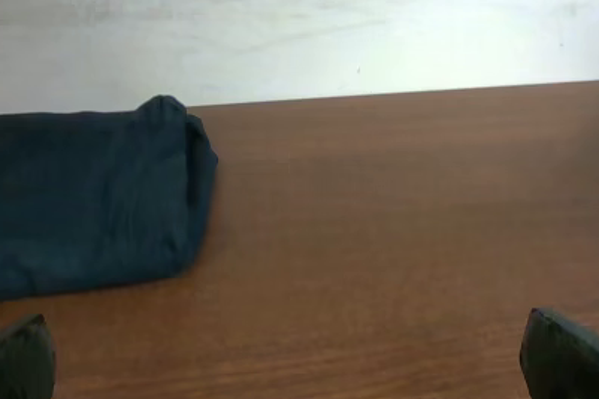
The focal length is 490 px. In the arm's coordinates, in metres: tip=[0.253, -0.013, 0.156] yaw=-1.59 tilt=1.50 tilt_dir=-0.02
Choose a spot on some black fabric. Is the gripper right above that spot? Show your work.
Black fabric: at (59, 203)
Going straight down, the gripper lands: below the image
Gap right in the image ≈ -0.184 m
Gap up in the image ≈ 0.243 m
Image right, in the arm's axes = (cos(yaw), sin(yaw)) = (cos(-1.59), sin(-1.59)) = (-0.019, -1.000)
Image up, in the arm's axes = (-sin(yaw), cos(yaw)) = (1.000, -0.019)
Move = gap right · image right + gap up · image up = -0.184 · (-0.019, -1.000) + 0.243 · (1.000, -0.019) = (0.246, 0.179) m
Target = tip + move = (0.253, -0.013) + (0.246, 0.179) = (0.499, 0.166) m
Distance to move = √(0.246² + 0.179²) = 0.304 m
Lined up (within 0.02 m)? 0.304 ≥ 0.02, so no
